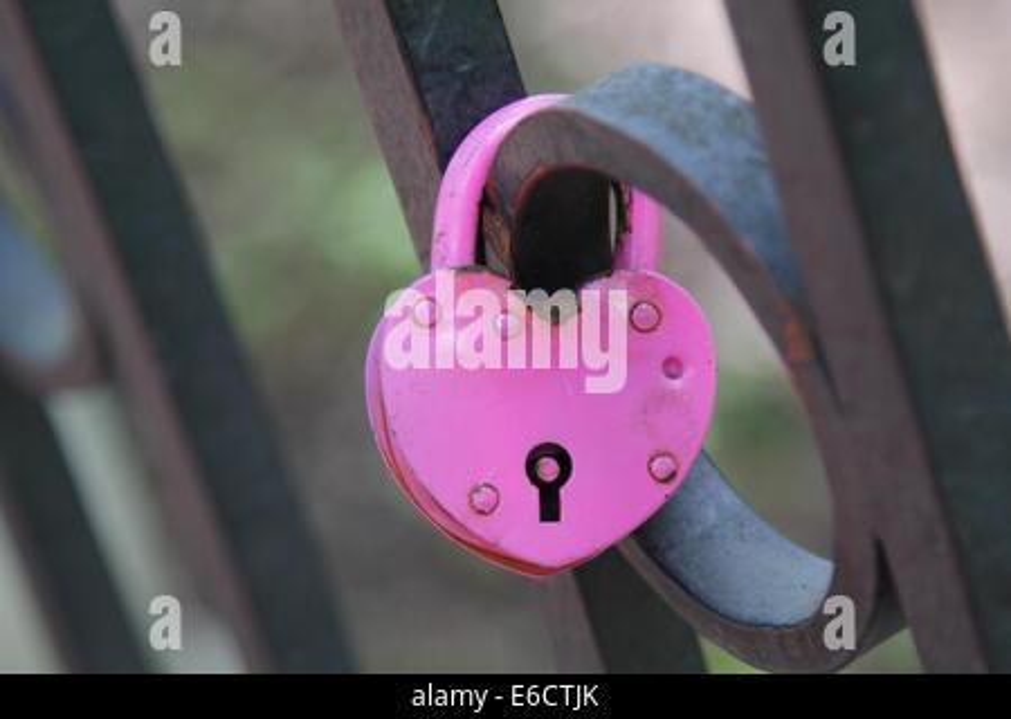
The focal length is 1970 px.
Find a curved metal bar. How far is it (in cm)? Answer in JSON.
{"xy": [756, 255], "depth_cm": 25.0}
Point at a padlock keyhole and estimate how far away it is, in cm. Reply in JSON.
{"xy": [549, 477], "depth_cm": 29.0}
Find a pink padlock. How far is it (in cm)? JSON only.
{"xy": [538, 387], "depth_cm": 28.8}
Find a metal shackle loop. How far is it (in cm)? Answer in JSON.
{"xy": [475, 183], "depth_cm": 29.5}
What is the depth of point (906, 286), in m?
0.24
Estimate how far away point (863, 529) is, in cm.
25.8
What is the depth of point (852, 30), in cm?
23.6
